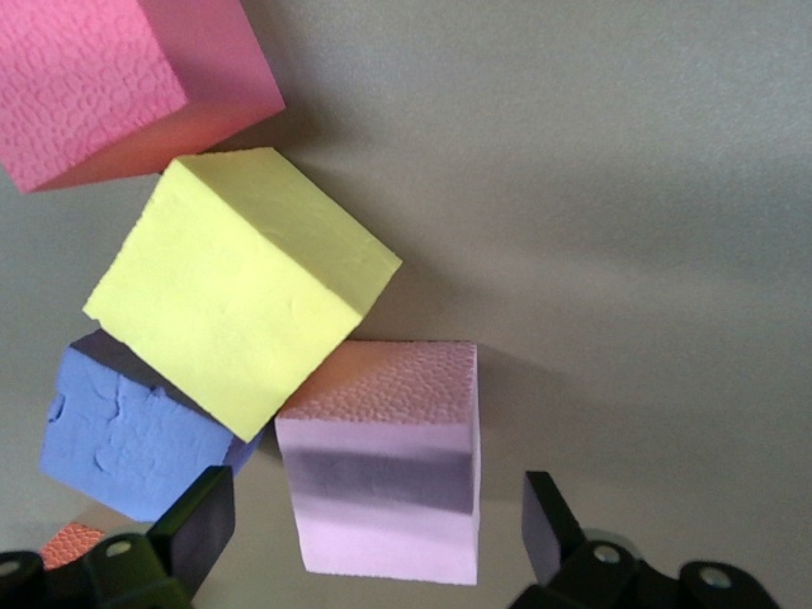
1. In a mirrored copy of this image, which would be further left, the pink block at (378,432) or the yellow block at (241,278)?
the pink block
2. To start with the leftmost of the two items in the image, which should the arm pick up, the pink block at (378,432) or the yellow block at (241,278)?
the yellow block
